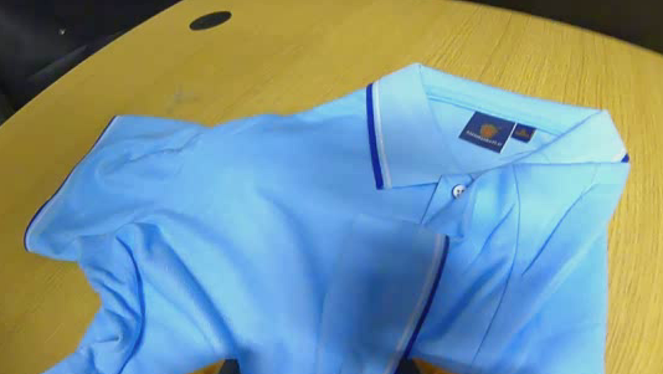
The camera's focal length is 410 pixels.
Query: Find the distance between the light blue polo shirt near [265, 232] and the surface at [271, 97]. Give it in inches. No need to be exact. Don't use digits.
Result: Five inches.
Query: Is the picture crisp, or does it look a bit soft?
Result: It looks a bit soft, with fine details such as the label text hard to read.
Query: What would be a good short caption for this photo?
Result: Blue polo shirt on a table
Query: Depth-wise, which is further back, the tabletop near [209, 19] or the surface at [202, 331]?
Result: The tabletop near [209, 19].
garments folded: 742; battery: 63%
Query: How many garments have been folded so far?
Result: 742 garments
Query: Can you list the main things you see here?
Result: A polo shirt, a wooden table
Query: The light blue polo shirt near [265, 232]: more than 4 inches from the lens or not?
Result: Yes.
